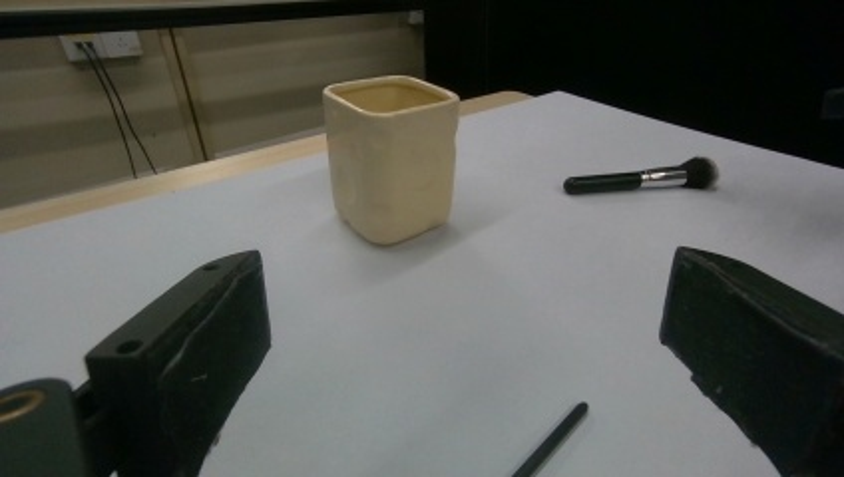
The silver ferrule and the cream square cup: which of them is farther from the lens?
a: the silver ferrule
b: the cream square cup
a
Verify: width of the cream square cup > 53 mm?
a: Yes
b: No
a
